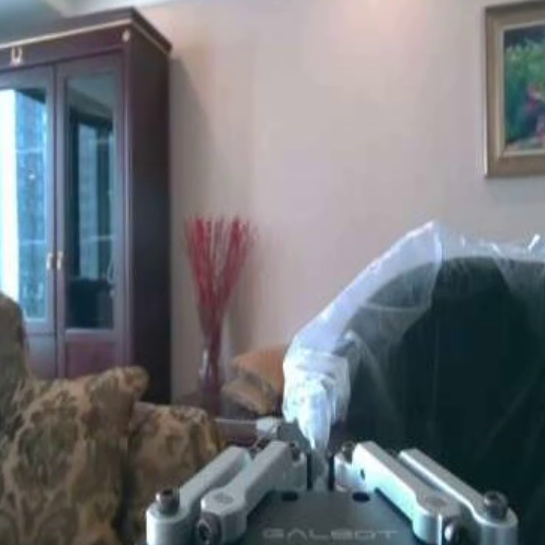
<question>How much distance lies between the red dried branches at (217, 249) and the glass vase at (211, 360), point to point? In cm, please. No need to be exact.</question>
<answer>46</answer>
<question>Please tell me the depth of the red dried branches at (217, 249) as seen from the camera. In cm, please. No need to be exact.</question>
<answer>268</answer>
